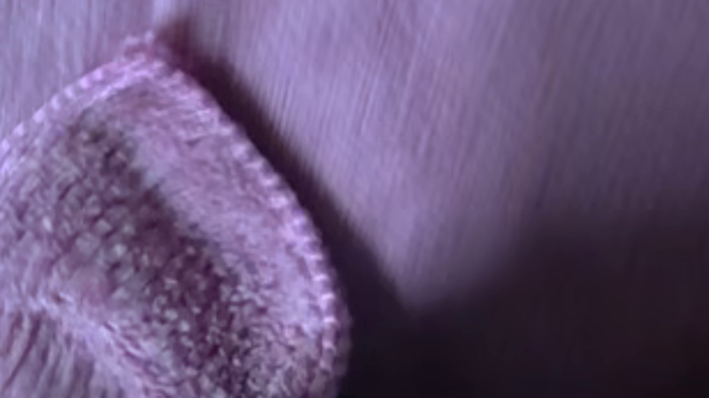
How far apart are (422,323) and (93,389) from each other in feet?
0.15

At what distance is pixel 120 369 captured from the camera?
0.10 meters

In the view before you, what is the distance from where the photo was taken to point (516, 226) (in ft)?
0.33

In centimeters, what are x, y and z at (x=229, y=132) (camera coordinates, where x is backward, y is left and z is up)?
(-9.3, 1.6, 0.8)

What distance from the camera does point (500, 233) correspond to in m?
0.10

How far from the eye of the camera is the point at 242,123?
0.320ft

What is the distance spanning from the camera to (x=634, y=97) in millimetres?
94

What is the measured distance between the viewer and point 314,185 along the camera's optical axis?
9.8cm

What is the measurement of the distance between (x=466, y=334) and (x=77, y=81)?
61 mm

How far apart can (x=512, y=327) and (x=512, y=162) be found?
2.2cm

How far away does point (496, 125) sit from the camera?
9.6 centimetres

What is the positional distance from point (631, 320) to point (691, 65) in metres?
0.03

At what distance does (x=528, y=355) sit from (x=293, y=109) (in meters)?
0.04

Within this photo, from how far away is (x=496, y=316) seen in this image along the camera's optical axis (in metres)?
0.10

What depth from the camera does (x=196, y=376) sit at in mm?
100

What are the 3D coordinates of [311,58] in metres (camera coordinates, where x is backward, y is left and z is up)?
(-0.095, 0.006, 0.018)

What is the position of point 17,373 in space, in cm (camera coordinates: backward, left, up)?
(-10.4, 4.8, -2.5)
